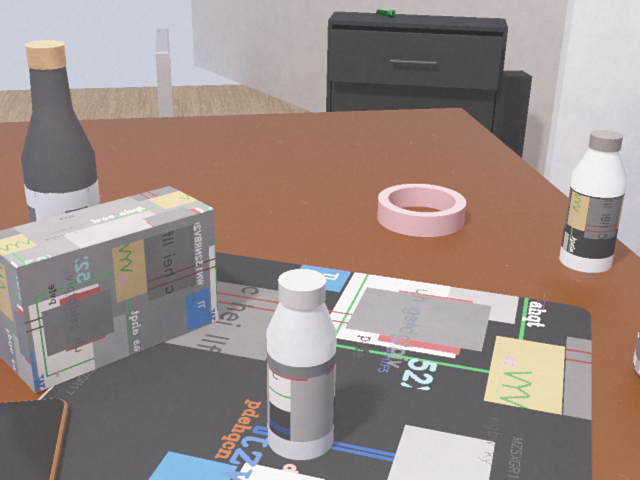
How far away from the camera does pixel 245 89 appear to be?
5.05 metres

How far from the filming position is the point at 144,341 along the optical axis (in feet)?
2.20

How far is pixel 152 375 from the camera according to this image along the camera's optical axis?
0.64 m

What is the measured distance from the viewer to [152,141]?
117.5 cm

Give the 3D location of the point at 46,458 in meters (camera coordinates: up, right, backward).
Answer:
(-0.143, -0.179, -0.540)

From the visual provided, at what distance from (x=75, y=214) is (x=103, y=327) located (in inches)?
3.70

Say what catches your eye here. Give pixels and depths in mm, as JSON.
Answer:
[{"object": "bottle", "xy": [595, 205], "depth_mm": 793}, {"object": "box", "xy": [105, 284], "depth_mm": 628}]

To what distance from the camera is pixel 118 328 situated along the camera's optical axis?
650 mm

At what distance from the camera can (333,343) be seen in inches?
20.96

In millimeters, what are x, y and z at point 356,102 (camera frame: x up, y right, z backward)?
(425, 113, -2555)

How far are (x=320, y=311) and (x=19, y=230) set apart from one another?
0.26m

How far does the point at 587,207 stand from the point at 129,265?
1.438 feet

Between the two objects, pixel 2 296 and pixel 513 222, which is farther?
pixel 513 222

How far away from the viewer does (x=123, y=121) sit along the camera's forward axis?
1261 mm

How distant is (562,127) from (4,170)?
1509mm

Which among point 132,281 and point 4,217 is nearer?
point 132,281

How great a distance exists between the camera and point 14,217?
921mm

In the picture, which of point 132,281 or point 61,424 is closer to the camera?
point 61,424
